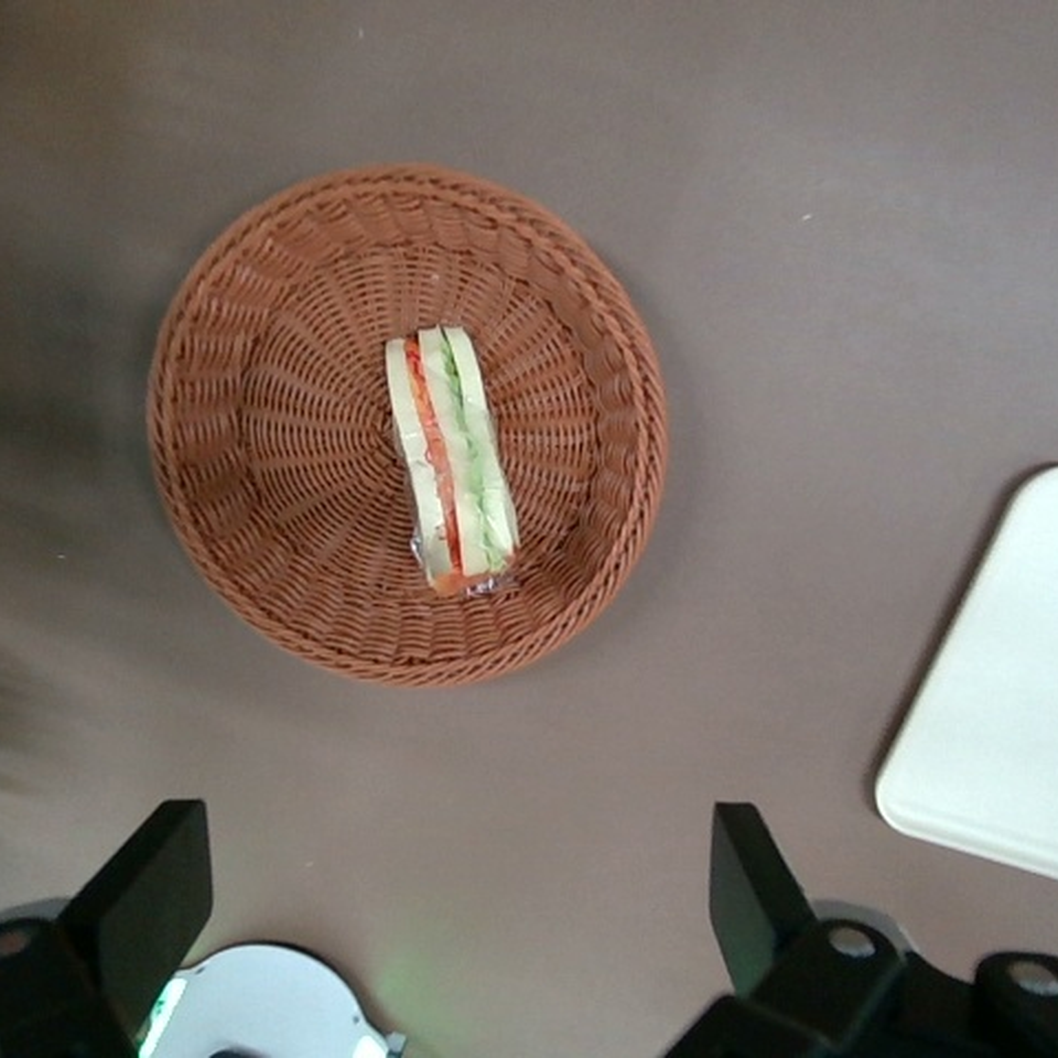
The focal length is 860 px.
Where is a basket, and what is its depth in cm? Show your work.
Location: (274, 554)
Edges: (148, 426), (666, 426)
Apparent span = 666 - 148 = 518 px
Physical span ≈ 29.2 cm
Depth = focal length · physical span / apparent span = 860 · 29.2 / 518 = 48.5 cm
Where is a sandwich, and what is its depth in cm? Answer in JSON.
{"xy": [450, 457], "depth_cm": 43.8}
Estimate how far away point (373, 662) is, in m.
0.52
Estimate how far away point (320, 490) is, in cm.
52.8
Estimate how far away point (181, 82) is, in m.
0.48
